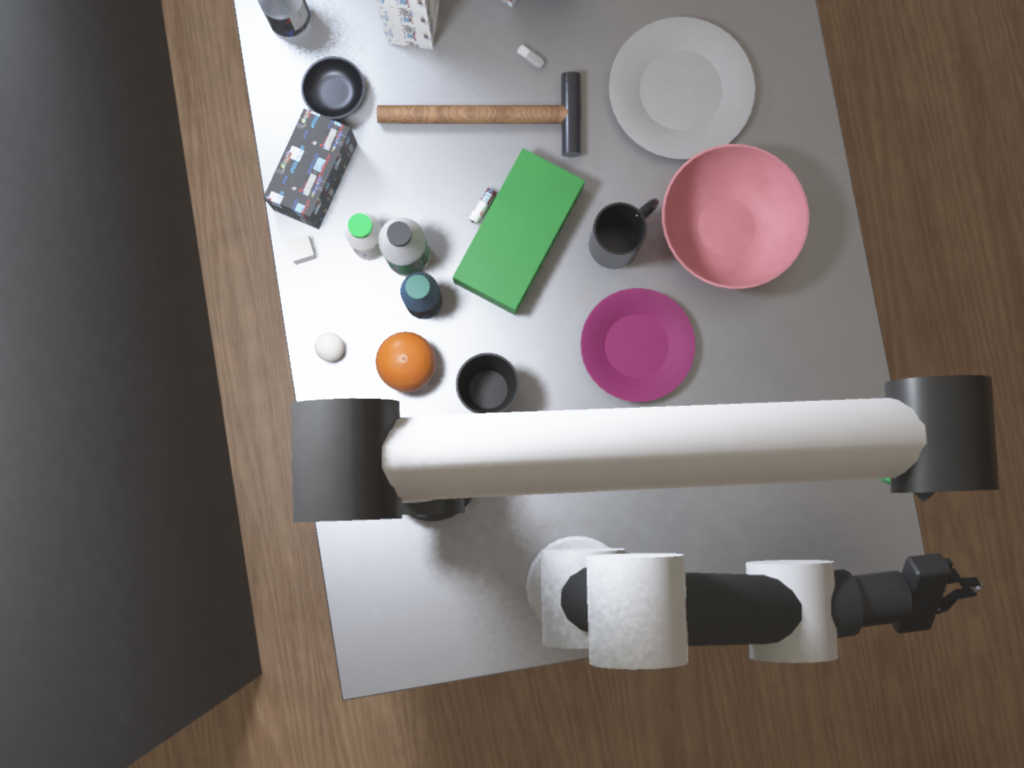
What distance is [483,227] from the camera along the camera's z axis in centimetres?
168.1

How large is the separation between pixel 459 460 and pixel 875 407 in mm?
362

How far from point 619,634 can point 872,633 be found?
3.920ft

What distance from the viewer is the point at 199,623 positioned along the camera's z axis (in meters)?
1.929

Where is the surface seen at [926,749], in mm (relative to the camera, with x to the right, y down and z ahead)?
(738, 651, 2296)

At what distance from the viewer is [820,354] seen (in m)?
1.714

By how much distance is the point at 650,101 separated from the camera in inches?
68.56

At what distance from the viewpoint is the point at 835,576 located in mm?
1474

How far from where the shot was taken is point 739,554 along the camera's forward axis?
1690 mm

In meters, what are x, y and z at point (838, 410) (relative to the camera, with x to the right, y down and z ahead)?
(0.279, 0.023, 1.100)

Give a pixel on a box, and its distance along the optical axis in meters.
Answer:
(311, 168), 1.659 meters

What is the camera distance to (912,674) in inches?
90.86

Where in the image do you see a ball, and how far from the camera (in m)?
(329, 346), 1.675 m

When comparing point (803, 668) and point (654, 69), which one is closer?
point (654, 69)

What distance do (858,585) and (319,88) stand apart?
949 mm

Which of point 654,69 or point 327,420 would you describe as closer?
point 327,420

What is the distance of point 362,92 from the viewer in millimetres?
1724

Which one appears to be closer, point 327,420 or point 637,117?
point 327,420

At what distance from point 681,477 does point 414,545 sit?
67.9 centimetres
